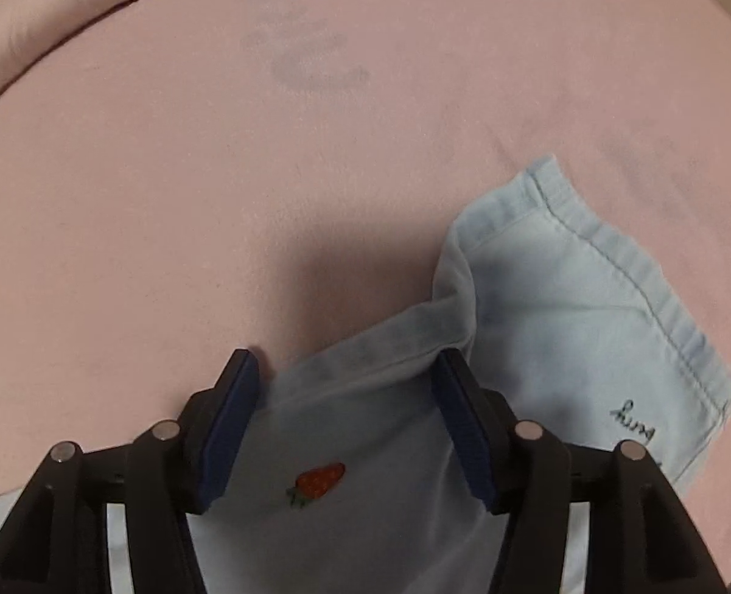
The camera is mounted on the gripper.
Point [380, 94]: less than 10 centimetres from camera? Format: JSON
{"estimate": false}
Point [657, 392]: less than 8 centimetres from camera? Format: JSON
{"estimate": false}
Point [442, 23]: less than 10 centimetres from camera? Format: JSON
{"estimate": false}
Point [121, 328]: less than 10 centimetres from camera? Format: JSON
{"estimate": false}
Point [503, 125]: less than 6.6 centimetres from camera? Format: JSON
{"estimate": false}
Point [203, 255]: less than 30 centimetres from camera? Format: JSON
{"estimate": true}
